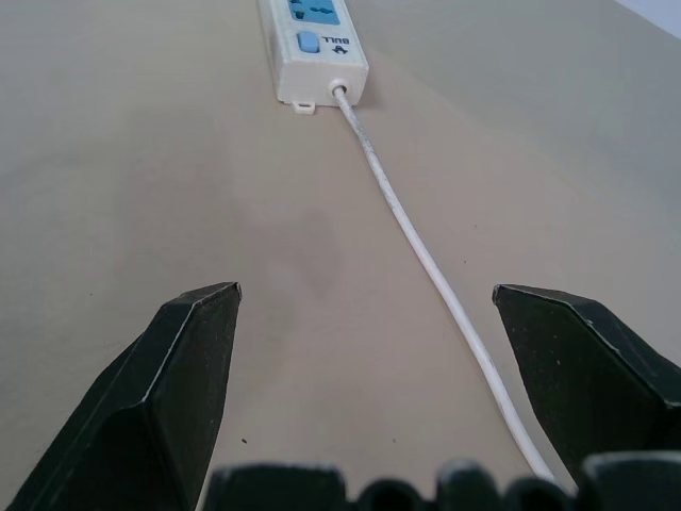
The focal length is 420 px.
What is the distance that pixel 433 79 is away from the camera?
0.346 metres

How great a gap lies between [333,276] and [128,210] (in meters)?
0.116

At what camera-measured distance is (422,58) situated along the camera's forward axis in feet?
1.174

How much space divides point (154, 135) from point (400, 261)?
167mm

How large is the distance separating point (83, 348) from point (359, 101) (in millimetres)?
228

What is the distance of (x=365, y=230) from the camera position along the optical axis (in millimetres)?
254

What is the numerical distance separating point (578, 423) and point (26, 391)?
0.193 meters

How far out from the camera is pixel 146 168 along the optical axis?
0.240 m

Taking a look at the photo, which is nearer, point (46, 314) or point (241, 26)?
point (46, 314)

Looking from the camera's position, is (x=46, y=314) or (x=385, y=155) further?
(x=385, y=155)

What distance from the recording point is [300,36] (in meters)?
0.273

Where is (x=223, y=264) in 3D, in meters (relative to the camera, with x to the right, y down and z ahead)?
(-0.059, 0.005, 0.222)

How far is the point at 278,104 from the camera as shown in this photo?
0.291m

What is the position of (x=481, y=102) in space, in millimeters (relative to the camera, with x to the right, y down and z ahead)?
(121, -127, 347)

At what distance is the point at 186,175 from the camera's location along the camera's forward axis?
245mm

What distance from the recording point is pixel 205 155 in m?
0.255

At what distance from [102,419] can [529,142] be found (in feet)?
1.171

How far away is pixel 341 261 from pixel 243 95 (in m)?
0.141

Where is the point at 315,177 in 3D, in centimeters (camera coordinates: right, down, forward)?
(-1.3, -4.9, 26.7)

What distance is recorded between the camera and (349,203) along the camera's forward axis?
262 mm

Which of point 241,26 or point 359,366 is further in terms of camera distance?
point 241,26
